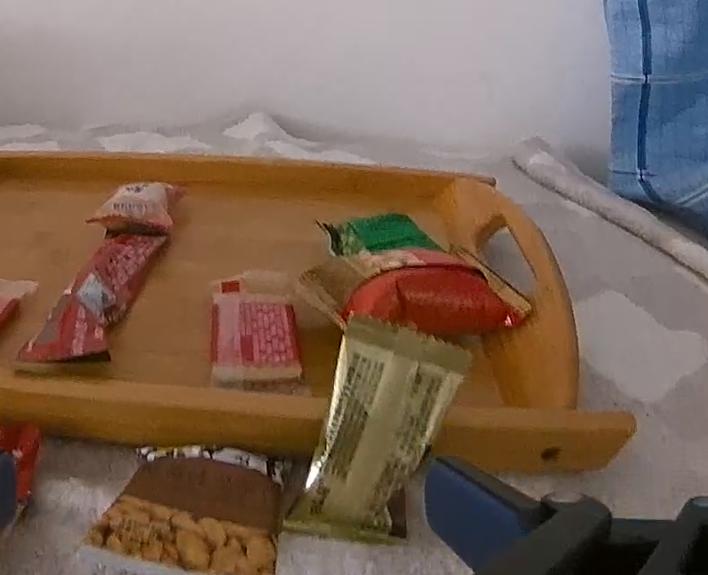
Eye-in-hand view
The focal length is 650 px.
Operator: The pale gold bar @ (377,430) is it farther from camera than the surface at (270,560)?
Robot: yep
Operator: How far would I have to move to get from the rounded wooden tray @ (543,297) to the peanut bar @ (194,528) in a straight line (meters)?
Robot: About 0.176 meters apart.
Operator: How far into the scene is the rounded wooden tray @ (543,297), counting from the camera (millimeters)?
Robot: Somewhere near 280 millimeters.
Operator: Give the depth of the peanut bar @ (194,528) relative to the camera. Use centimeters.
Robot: It's roughly 17.3 centimeters from the lens.
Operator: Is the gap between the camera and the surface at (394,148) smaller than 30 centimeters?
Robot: nope
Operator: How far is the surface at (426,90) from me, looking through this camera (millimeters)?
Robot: Looks like 644 millimeters.
